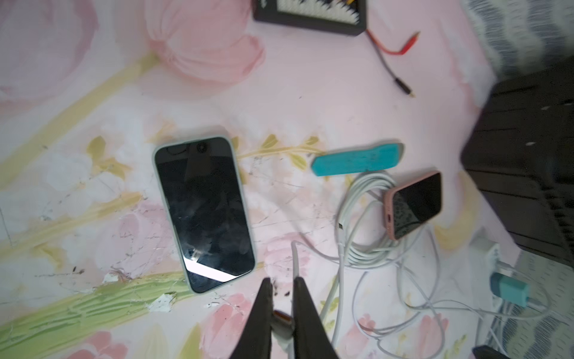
The length of the dark-screened phone @ 205,214 is what in millimetres? Roughly is fine. Spell it out. One hundred forty-six millimetres.
Please report the distance between the lens and the dark-screened phone @ 205,214. Report lengths in millimetres. Roughly is fine. Spell it out. Two hundred four millimetres.
